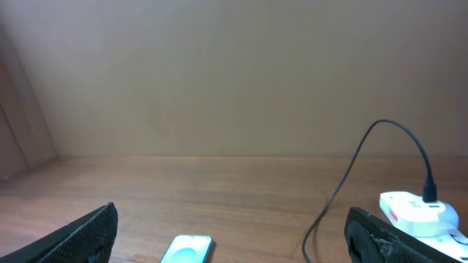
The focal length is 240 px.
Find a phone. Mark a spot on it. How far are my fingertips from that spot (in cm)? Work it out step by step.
Where the fingertips would meet: pixel (231, 217), depth: about 9.5 cm
Phone: pixel (189, 248), depth: about 36.8 cm
Ahead = object depth - fingertip depth = 36.8 - 9.5 = 27.3 cm
Right of the fingertips: about -6.6 cm
Down from the fingertips: about 14.8 cm
Total distance = sqrt(ahead^2 + right^2 + down^2) = sqrt(27.3^2 + (-6.6)^2 + 14.8^2) = 31.7 cm
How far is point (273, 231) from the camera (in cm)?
39.0
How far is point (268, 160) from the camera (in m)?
0.64
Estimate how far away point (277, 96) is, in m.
0.60
